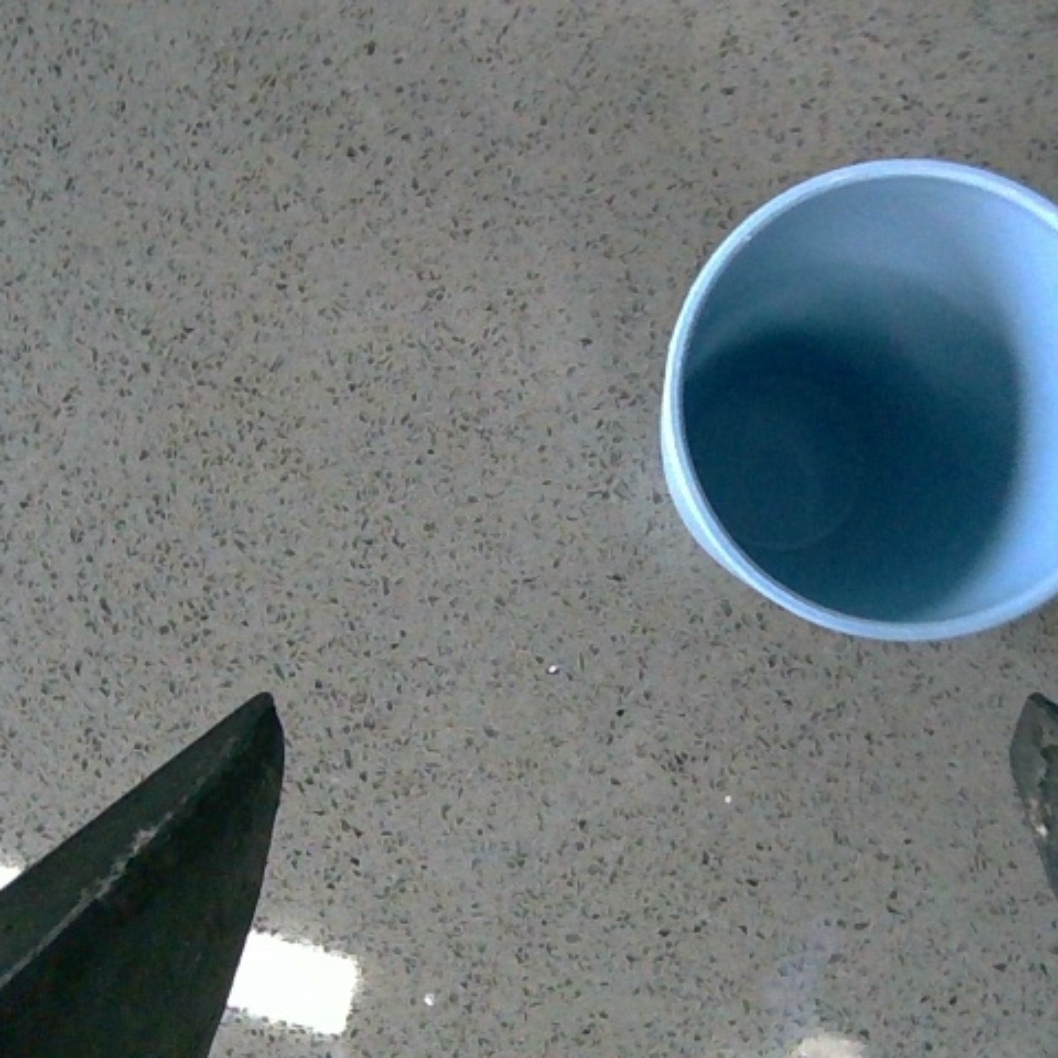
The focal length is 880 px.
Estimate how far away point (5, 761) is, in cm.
24.9
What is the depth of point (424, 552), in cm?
24.7
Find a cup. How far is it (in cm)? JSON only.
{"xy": [909, 386], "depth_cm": 21.1}
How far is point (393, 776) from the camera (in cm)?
24.5
